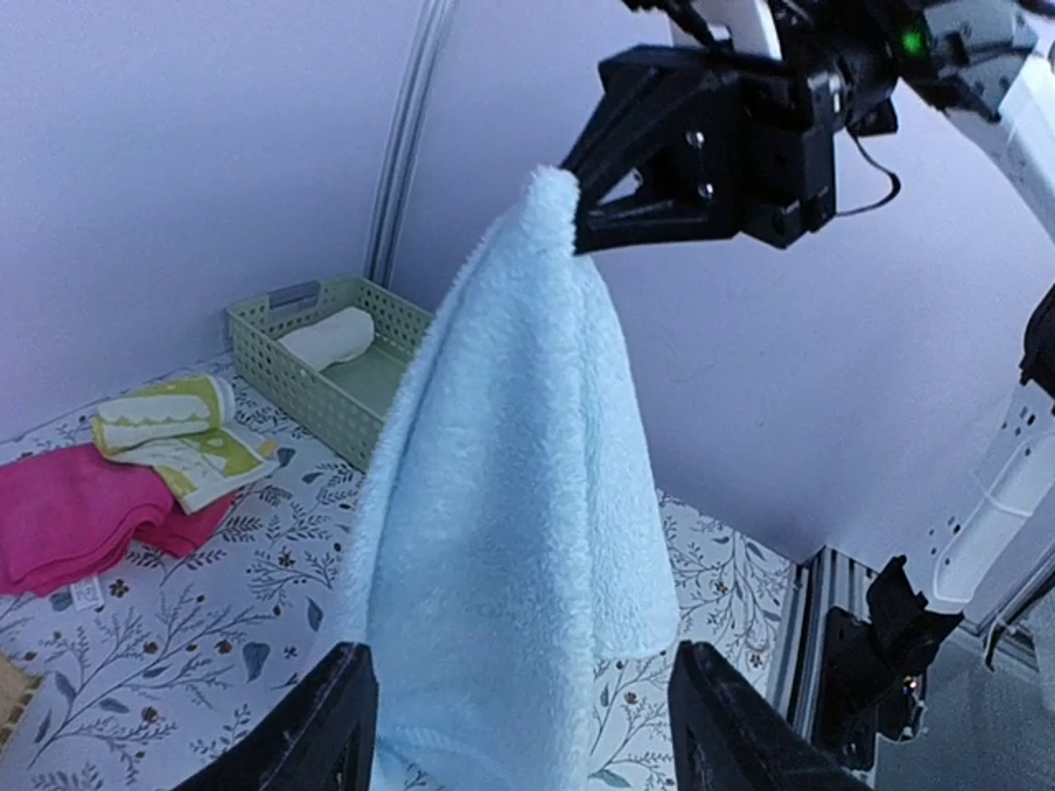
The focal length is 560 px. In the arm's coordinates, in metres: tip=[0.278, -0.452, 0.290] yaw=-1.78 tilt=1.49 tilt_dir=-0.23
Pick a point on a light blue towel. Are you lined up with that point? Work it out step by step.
Light blue towel: at (506, 567)
Where the gripper would land, going straight down: below the picture
Gap right in the picture ≈ 0.007 m
Gap up in the picture ≈ 0.067 m
Picture right, in the arm's axes = (cos(yaw), sin(yaw)) = (cos(-1.78), sin(-1.78)) = (-0.208, -0.978)
Picture up, in the arm's axes = (-sin(yaw), cos(yaw)) = (0.978, -0.208)
Move = gap right × picture right + gap up × picture up = 0.007 × (-0.208, -0.978) + 0.067 × (0.978, -0.208) = (0.064, -0.021) m
Target = tip + move = (0.278, -0.452) + (0.064, -0.021) = (0.342, -0.473) m
Length of the move = √(0.064² + (-0.021)²) = 0.067 m
Lined up (within 0.02 m)? 0.067 ≥ 0.02, so no
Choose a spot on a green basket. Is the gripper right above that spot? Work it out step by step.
Green basket: at (342, 402)
Where the gripper would land, going straight down: below the picture
Gap right in the picture ≈ -0.114 m
Gap up in the picture ≈ 0.372 m
Picture right, in the arm's axes = (cos(yaw), sin(yaw)) = (cos(-1.78), sin(-1.78)) = (-0.208, -0.978)
Picture up, in the arm's axes = (-sin(yaw), cos(yaw)) = (0.978, -0.208)
Move = gap right × picture right + gap up × picture up = -0.114 × (-0.208, -0.978) + 0.372 × (0.978, -0.208) = (0.388, 0.034) m
Target = tip + move = (0.278, -0.452) + (0.388, 0.034) = (0.666, -0.418) m
Length of the move = √(0.388² + 0.034²) = 0.389 m
Lined up (within 0.02 m)? 0.389 ≥ 0.02, so no
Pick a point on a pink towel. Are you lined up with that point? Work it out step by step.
Pink towel: at (75, 506)
Where the gripper would land, going straight down: below the picture
Gap right in the picture ≈ -0.304 m
Gap up in the picture ≈ 0.200 m
Picture right, in the arm's axes = (cos(yaw), sin(yaw)) = (cos(-1.78), sin(-1.78)) = (-0.208, -0.978)
Picture up, in the arm's axes = (-sin(yaw), cos(yaw)) = (0.978, -0.208)
Move = gap right × picture right + gap up × picture up = -0.304 × (-0.208, -0.978) + 0.200 × (0.978, -0.208) = (0.259, 0.256) m
Target = tip + move = (0.278, -0.452) + (0.259, 0.256) = (0.537, -0.196) m
Length of the move = √(0.259² + 0.256²) = 0.364 m
Lined up (within 0.02 m)? 0.364 ≥ 0.02, so no
